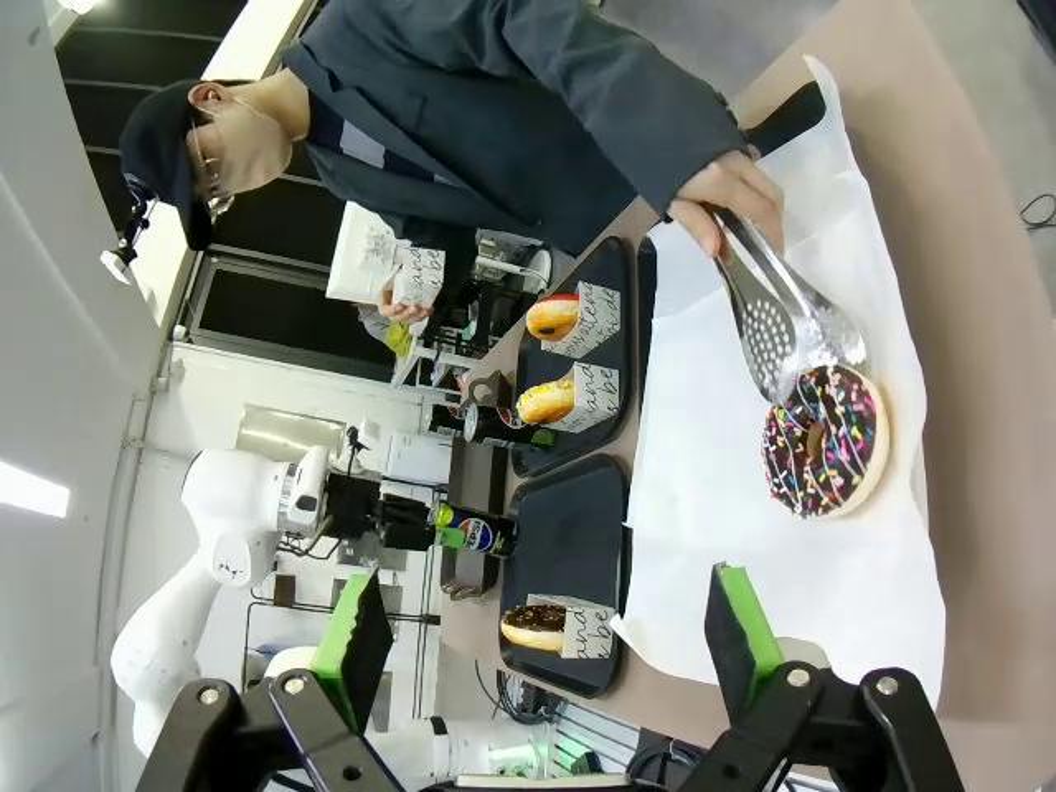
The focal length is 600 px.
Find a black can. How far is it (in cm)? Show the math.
Location: (497, 428)
Edges: (464, 421), (555, 437)
Apparent span = sqrt((555 - 464)^2 + (437 - 421)^2) = 92 px
Physical span ≈ 12.1 cm
Distance from the camera = focal length * physical span / apparent span = 600 * 12.1 / 92 = 78.9 cm
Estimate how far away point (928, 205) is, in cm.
30.6
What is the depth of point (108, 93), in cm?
291.7
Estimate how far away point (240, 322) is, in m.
3.771
